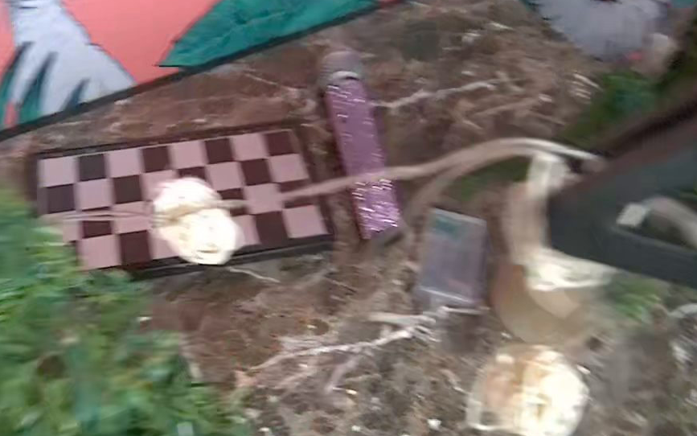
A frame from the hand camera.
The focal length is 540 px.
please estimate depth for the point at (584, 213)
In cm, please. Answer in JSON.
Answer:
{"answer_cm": 15}
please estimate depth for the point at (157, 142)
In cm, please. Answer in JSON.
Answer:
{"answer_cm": 54}
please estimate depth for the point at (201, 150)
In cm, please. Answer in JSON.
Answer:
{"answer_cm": 54}
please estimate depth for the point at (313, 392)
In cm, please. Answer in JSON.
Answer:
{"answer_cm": 45}
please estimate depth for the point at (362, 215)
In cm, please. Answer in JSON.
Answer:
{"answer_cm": 54}
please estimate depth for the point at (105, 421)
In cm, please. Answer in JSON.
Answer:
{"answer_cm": 14}
